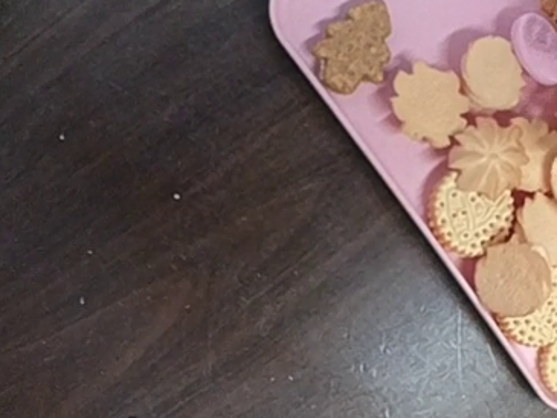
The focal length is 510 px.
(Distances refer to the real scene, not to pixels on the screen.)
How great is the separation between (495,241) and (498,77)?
89 millimetres

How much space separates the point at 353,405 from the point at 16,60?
0.868 ft

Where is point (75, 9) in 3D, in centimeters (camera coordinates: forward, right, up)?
(26.1, -11.7, 11.0)

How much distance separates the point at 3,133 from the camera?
10.12 inches

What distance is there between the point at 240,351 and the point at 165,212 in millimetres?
80

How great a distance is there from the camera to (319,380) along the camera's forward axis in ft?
0.847

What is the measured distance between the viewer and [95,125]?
0.259 metres

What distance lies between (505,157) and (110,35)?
22.1 cm

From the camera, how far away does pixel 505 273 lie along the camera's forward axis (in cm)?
23.9

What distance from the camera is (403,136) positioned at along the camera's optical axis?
26.1 cm

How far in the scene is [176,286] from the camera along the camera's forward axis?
0.845ft

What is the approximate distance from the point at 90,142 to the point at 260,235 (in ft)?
0.334

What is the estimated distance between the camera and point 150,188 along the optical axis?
259mm

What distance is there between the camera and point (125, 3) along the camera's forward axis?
0.262 m

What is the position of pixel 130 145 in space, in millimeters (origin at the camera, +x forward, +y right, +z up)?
(259, -77, 32)

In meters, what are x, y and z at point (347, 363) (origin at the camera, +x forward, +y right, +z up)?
(0.259, 0.035, -0.081)

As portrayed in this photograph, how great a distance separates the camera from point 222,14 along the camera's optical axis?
26.4 centimetres

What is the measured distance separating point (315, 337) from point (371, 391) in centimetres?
4.3
